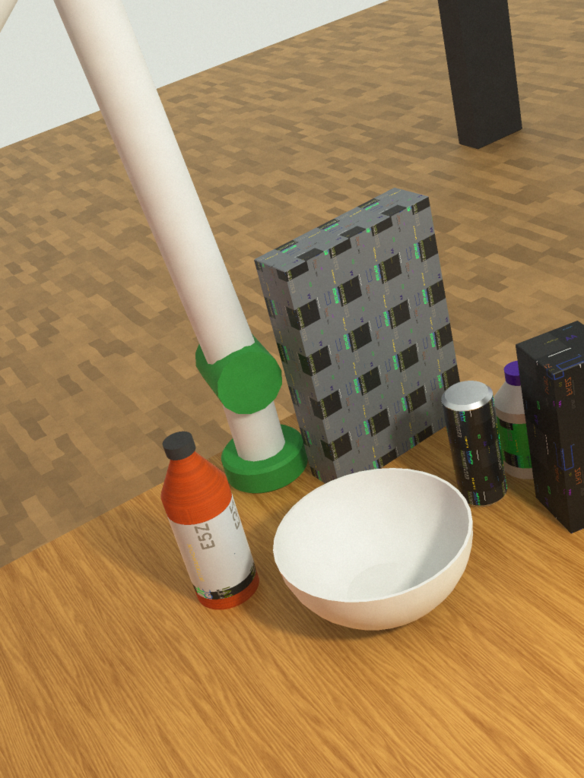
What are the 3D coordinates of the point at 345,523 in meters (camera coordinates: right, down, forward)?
(0.056, 0.142, 1.107)

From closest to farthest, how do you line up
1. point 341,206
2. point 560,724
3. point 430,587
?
point 560,724, point 430,587, point 341,206

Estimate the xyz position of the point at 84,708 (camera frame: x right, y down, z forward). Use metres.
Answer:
(-0.201, 0.310, 1.018)

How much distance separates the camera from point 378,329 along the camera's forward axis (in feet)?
3.813

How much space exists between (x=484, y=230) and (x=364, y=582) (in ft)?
7.517

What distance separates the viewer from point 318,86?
4.903 meters

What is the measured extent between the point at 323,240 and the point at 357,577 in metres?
0.353

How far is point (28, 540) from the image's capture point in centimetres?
237.7

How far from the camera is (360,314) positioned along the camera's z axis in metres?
1.141

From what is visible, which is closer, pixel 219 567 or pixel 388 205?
pixel 219 567

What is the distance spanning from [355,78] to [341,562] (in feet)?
13.548

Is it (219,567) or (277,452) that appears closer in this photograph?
(219,567)

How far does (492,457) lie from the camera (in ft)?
3.615

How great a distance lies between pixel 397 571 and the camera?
107.5 cm

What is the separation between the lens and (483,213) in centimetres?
330.9

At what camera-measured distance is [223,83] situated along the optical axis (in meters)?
5.334

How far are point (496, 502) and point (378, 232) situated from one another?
1.038 ft
